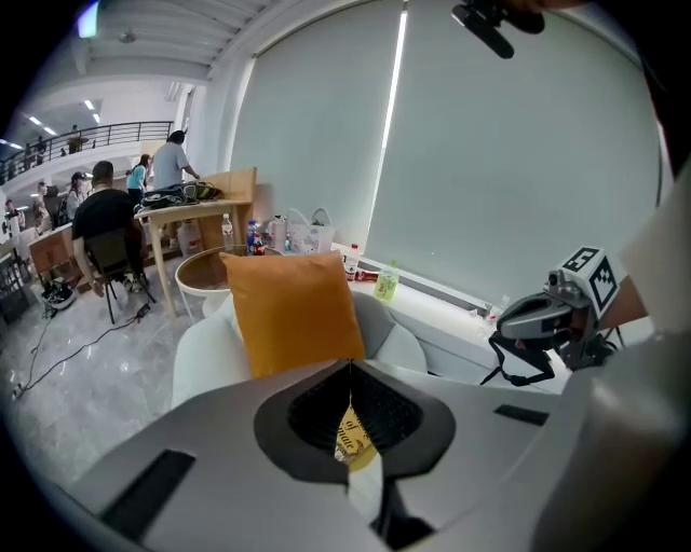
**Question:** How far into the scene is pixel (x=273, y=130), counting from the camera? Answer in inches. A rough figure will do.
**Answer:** 40 inches.

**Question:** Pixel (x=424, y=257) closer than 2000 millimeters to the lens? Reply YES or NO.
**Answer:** YES.

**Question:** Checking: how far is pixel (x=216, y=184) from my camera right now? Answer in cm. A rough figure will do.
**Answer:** 127 centimeters.

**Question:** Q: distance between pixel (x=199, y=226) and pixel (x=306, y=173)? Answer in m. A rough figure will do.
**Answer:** 1.64 meters.

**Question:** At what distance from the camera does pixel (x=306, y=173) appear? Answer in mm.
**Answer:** 1016 millimeters.

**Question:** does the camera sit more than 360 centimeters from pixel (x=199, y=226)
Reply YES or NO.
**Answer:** NO.

